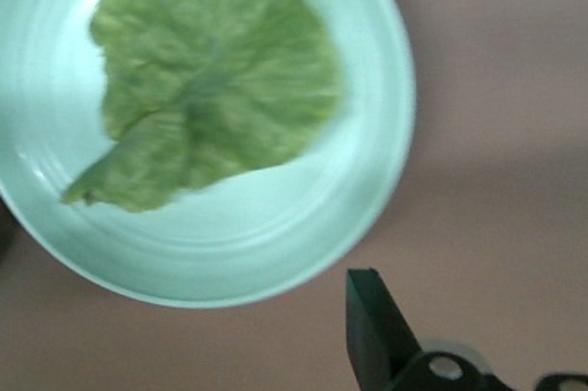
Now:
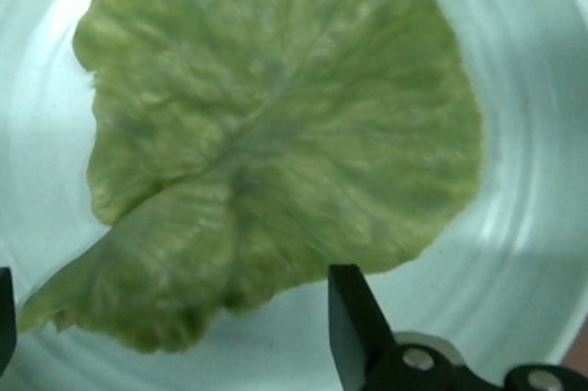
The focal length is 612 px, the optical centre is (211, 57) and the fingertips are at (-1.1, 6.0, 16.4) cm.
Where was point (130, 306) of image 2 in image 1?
[125, 186]
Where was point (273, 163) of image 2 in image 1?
[212, 100]
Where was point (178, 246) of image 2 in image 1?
[154, 150]
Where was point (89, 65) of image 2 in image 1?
[98, 42]
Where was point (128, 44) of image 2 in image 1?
[121, 30]
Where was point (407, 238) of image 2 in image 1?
[293, 144]
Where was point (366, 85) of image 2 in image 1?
[271, 50]
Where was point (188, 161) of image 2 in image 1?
[162, 100]
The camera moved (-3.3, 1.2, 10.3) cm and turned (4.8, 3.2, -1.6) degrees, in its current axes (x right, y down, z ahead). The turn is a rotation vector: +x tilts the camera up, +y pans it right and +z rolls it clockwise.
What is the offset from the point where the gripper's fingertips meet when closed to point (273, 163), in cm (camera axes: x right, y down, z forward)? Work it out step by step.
Match in image 1: (212, 100)
Lens distortion: small
Corrected for the turn = (212, 100) rotated by (-4.8, -3.2, 1.6) degrees = (176, 152)
Shift in x = 176 - 273 = -97 px
Pixels from centre = 176 - 211 = -35 px
Depth = (focal length × move right - pixels from centre × move ahead) / shift = (612 × (-3.3) - (-35) × 10.3) / (-97) = (-2019.6 - (-360.5)) / (-97) = -1659.1 / (-97) = 17.1 cm
Right of the camera = (x - centre x) × depth / focal length = (273 - 211) × 17.1 / 612 = 1.7 cm
Down from the camera = (y - centre y) × depth / focal length = (163 - 57) × 17.1 / 612 = 3.0 cm
Offset = (right, down, depth) - fingertips = (1.7, 3.0, 17.1) - (-1.1, 6.0, 16.4) = (2.8, -3.0, 0.7) cm
Between the fingers? no
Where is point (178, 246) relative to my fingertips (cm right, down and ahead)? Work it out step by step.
Match in image 1: (154, 150)
Lens distortion: small
Corrected for the turn = (154, 150) rotated by (-4.8, -3.2, 1.6) degrees = (115, 202)
Shift in x = 115 - 178 = -63 px
Pixels from centre = 115 - 211 = -96 px
Depth = (focal length × move right - pixels from centre × move ahead) / shift = (612 × (-3.3) - (-96) × 10.3) / (-63) = (-2019.6 - (-988.8)) / (-63) = -1030.8 / (-63) = 16.4 cm
Right of the camera = (x - centre x) × depth / focal length = (178 - 211) × 16.4 / 612 = -0.9 cm
Down from the camera = (y - centre y) × depth / focal length = (246 - 57) × 16.4 / 612 = 5.1 cm
Offset = (right, down, depth) - fingertips = (-0.9, 5.1, 16.4) - (-1.1, 6.0, 16.4) = (0.2, -0.9, 0.0) cm
Between the fingers? yes
